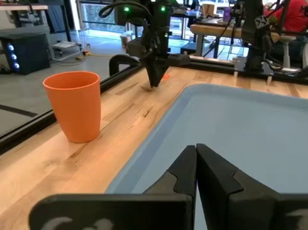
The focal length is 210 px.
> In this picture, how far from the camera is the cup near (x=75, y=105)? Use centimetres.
It's about 30.6 cm away.
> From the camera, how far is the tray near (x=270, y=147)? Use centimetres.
36.8 cm or so.
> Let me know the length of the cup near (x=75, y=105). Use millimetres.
Somewhere around 119 mm.
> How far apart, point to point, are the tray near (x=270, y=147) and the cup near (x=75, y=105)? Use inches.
Best guess: 13.0 in.
